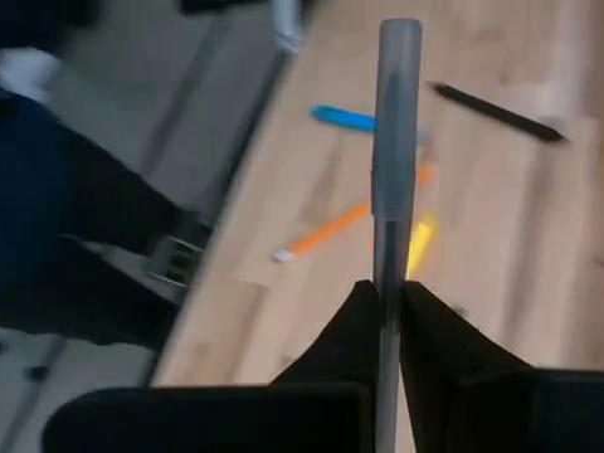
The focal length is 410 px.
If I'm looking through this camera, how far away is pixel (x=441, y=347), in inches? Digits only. 2.6
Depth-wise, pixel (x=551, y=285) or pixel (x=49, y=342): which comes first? pixel (x=551, y=285)
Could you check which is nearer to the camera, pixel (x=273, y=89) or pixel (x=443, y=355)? pixel (x=443, y=355)
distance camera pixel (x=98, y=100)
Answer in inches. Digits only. 113.5
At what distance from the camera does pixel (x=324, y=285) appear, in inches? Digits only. 15.0
